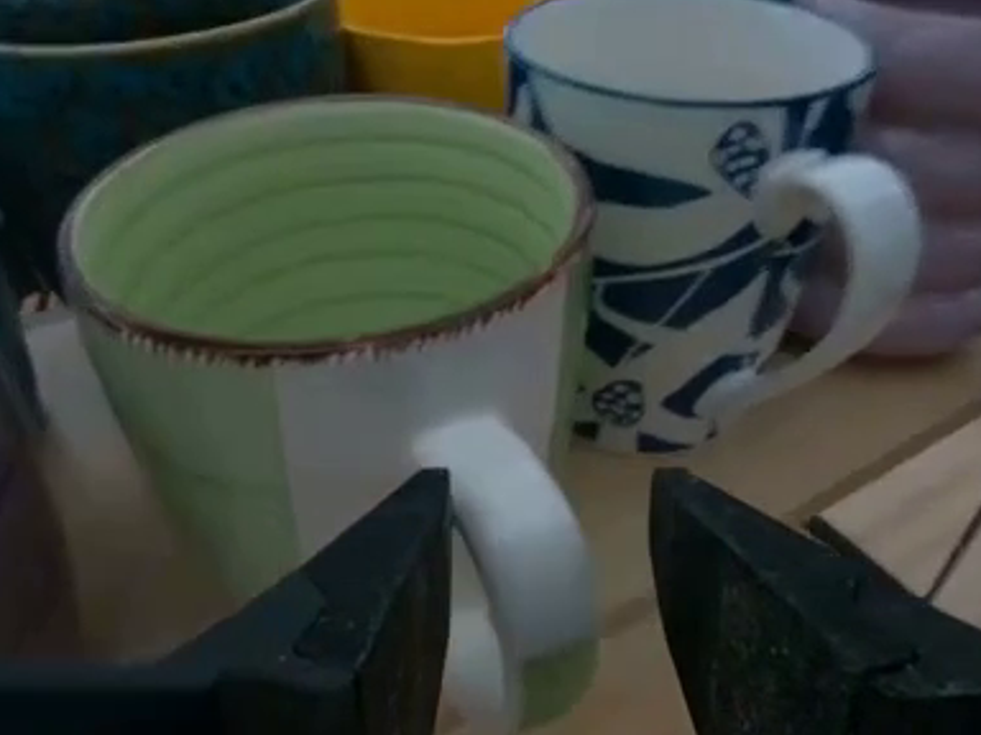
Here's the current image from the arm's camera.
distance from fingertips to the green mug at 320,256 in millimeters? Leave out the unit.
98
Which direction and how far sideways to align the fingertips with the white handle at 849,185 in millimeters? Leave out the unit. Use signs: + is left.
-61
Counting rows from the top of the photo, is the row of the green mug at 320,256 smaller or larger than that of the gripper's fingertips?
smaller
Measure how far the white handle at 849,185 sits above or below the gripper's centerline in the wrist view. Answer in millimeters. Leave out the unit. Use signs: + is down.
-34
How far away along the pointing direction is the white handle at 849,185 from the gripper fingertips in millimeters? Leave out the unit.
68
